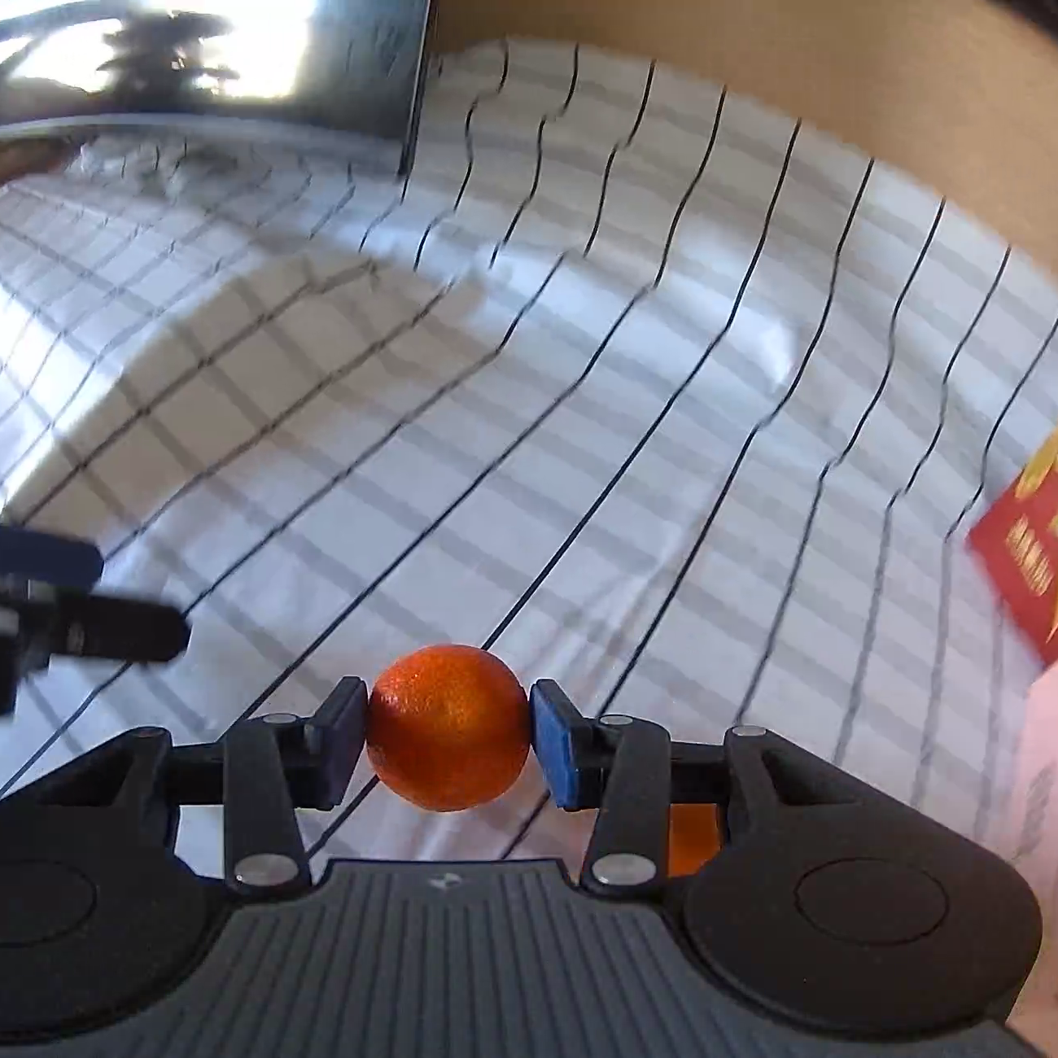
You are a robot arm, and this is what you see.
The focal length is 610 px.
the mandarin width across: 0.034 m.
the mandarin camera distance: 0.118 m.
